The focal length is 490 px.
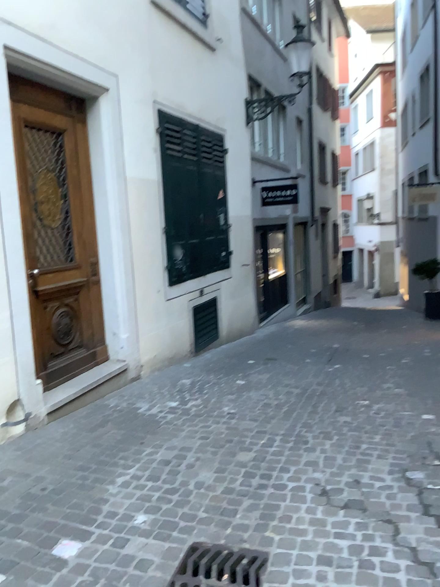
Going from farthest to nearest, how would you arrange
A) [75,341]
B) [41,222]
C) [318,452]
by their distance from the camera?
[75,341] → [41,222] → [318,452]

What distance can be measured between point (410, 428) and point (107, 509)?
7.04 feet

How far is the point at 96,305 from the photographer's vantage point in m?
4.75

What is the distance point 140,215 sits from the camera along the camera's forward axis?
196 inches

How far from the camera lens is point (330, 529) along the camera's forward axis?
2.25 metres

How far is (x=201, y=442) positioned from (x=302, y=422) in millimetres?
827

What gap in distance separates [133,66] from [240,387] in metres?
3.29

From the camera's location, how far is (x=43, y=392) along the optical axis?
3.89 meters

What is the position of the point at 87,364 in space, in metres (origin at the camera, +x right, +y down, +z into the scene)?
(-1.23, 0.72, 4.57)

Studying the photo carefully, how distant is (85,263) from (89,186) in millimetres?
751

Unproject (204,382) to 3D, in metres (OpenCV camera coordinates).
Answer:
(-0.15, 0.94, 4.82)

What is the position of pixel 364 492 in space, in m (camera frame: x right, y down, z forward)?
(0.76, 1.07, 2.55)

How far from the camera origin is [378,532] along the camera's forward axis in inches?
86.5

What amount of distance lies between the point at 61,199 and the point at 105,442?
2140 mm

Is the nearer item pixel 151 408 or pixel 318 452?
pixel 318 452

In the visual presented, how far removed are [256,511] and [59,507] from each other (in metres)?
1.02

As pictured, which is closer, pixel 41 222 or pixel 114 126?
pixel 41 222

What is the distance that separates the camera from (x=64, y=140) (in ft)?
14.0

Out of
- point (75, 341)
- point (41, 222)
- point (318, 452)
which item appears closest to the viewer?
point (318, 452)

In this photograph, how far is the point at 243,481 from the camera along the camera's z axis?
2.75 meters

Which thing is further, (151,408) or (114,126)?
(114,126)

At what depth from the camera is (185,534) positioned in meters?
2.31

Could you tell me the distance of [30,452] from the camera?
3.18m
